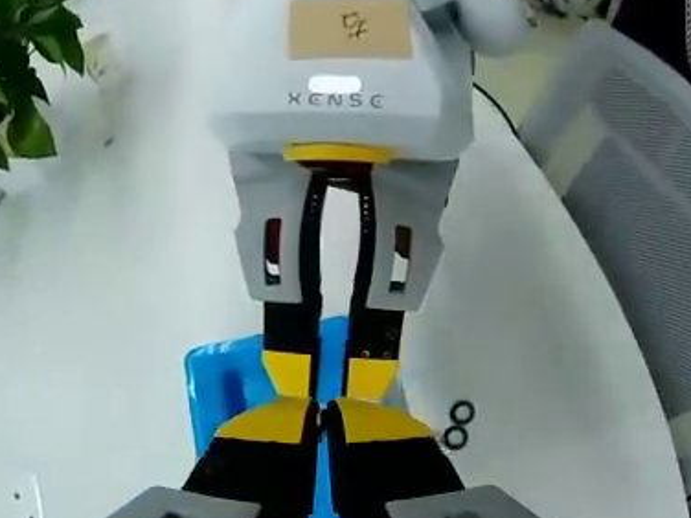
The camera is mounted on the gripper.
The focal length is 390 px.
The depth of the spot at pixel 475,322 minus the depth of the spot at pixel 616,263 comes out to -5.5 cm.
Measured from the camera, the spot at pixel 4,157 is 29.8 cm away.
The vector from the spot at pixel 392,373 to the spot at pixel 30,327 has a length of 40.4 cm.
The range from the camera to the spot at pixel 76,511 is 23.3 cm.
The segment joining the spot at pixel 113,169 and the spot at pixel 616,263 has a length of 61.0 cm.
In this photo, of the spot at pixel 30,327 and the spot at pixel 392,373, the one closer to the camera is the spot at pixel 392,373.
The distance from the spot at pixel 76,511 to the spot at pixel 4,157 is 38.0 cm.
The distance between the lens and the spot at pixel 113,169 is 41.9 cm.
